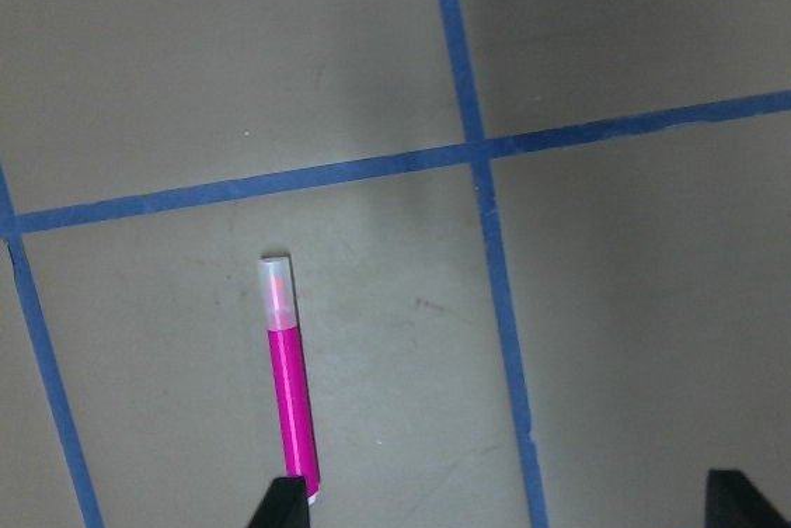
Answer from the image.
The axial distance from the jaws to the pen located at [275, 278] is 18 cm.
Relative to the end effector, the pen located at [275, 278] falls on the left.
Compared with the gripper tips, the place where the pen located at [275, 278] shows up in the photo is higher.
